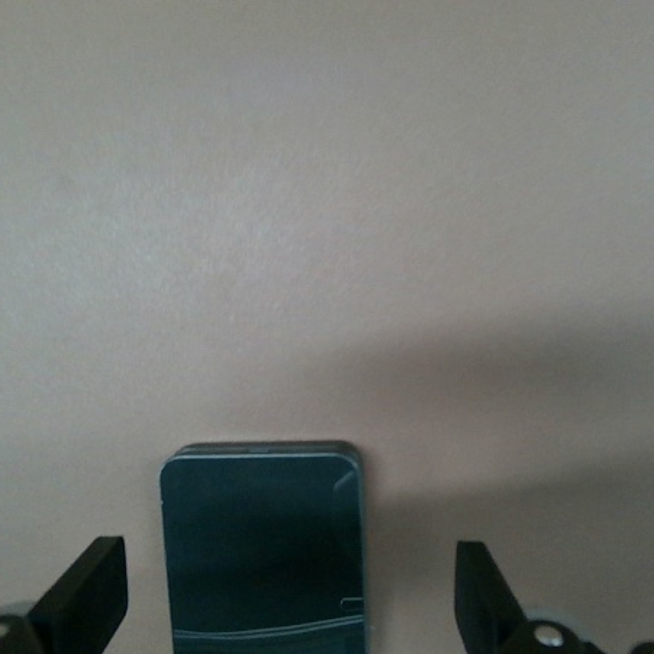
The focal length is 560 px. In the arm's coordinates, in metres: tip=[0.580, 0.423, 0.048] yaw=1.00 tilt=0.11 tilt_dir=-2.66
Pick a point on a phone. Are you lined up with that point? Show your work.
Phone: pixel (263, 518)
Where the gripper would land: (311, 512)
Gap right in the image ~ -0.017 m
Gap up in the image ~ -0.003 m
Image right, in the arm's axes = (cos(yaw), sin(yaw)) = (cos(1.00), sin(1.00)) = (0.540, 0.841)
Image up, in the arm's axes = (-sin(yaw), cos(yaw)) = (-0.841, 0.540)
Move = gap right * image right + gap up * image up = -0.017 * (0.540, 0.841) + (-0.003) * (-0.841, 0.540) = (-0.007, -0.016) m
Target = tip + move = (0.580, 0.423) + (-0.007, -0.016) = (0.573, 0.407) m
Length of the move = sqrt((-0.007)**2 + (-0.016)**2) = 0.017 m
Lined up (within 0.02 m)? 0.017 < 0.02, so yes
